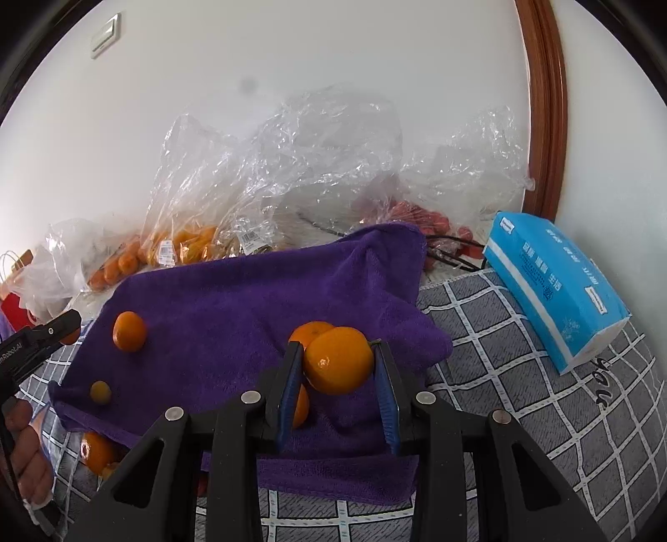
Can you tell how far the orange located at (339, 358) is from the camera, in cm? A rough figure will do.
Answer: 11 centimetres.
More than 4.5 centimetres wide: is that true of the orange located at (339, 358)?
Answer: No.
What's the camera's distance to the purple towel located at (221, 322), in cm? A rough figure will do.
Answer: 23 centimetres.
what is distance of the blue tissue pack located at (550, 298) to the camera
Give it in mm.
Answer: 150 millimetres.
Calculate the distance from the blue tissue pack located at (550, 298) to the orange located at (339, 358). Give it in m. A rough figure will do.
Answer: 0.17 metres.
